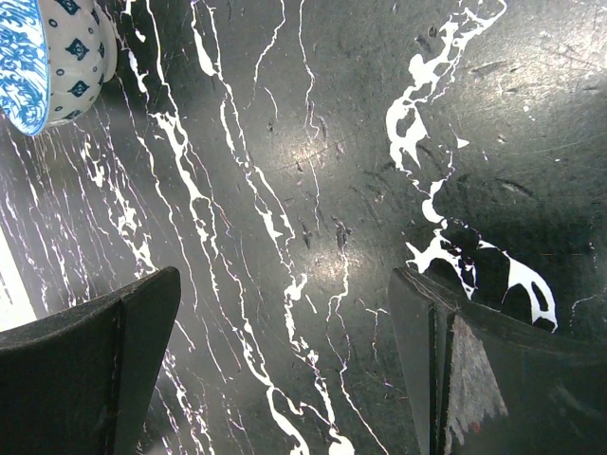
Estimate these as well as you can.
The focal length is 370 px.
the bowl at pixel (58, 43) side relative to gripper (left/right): left
